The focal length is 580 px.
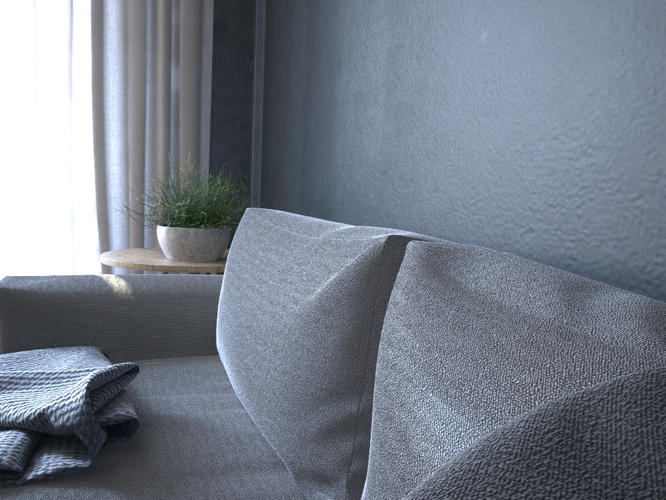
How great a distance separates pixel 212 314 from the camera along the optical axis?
1498mm

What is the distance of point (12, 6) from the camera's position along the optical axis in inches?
89.3

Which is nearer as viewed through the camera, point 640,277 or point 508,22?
point 640,277

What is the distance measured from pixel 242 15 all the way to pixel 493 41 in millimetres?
2080

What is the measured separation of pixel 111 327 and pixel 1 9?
5.24ft

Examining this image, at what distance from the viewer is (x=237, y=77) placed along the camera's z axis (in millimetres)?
2799

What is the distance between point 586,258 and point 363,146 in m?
0.84

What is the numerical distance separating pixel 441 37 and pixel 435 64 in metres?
0.05

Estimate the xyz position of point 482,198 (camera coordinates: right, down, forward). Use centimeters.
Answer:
(26, -11, 102)

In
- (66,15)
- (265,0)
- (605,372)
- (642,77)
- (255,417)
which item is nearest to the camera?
(605,372)

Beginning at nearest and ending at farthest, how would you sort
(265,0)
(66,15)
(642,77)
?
1. (642,77)
2. (66,15)
3. (265,0)

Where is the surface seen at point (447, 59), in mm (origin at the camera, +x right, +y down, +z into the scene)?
(225, -391, 1131)

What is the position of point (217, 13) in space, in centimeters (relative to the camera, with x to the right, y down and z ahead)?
(-55, -116, 273)

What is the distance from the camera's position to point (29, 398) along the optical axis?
3.16 feet

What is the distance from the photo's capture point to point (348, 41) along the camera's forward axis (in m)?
1.64

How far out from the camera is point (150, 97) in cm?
251

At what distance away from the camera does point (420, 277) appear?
0.57m

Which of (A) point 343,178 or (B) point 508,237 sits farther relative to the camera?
(A) point 343,178

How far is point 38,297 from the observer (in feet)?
4.57

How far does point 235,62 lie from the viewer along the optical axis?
279 cm

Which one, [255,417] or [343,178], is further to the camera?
[343,178]

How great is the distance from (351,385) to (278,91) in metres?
1.89

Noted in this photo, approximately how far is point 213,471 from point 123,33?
2.16m
